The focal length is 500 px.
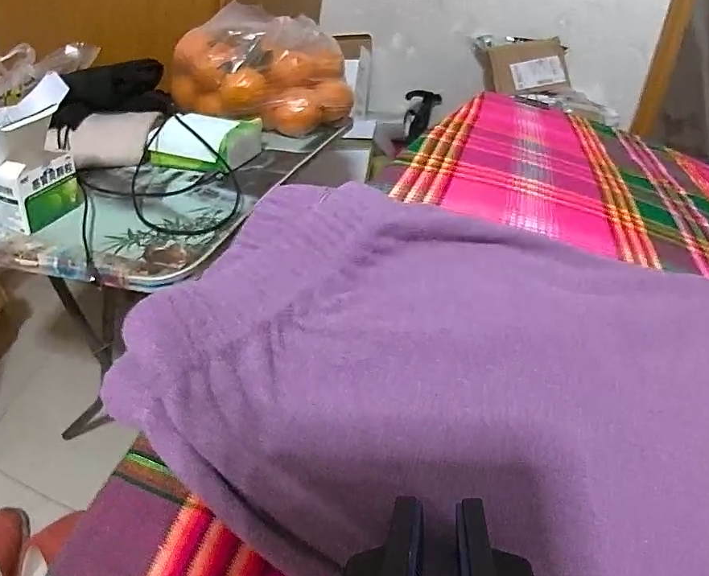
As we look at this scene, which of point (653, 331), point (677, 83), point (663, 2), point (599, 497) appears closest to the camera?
point (599, 497)

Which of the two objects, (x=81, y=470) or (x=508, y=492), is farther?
(x=81, y=470)

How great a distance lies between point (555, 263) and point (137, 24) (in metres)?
1.07

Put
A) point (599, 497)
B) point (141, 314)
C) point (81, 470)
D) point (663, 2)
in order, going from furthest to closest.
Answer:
point (663, 2) → point (81, 470) → point (141, 314) → point (599, 497)

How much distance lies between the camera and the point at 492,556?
8.1 centimetres

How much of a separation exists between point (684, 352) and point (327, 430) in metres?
0.15

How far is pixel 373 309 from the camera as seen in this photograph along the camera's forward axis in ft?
0.59

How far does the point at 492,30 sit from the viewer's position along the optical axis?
1.24 m

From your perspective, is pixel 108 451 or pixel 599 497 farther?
pixel 108 451

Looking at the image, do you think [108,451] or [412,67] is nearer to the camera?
[108,451]

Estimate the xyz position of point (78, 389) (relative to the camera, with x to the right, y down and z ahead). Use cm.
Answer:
(-67.7, 20.7, 105.0)

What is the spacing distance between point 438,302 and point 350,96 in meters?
0.71

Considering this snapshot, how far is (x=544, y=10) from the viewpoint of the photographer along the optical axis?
115.6 cm

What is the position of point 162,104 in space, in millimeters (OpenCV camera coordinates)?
(-309, -299, 710)

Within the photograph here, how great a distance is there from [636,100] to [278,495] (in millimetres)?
1471

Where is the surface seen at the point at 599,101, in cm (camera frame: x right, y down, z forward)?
(66.4, -56.8, 123.4)

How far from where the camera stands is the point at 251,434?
132 millimetres

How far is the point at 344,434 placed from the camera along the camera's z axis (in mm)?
135

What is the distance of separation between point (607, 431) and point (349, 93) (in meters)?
0.77

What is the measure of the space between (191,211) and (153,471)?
0.45 meters

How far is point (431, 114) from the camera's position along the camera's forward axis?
140.9cm

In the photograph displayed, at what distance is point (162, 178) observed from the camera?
2.042ft

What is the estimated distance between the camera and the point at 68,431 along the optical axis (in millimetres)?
935
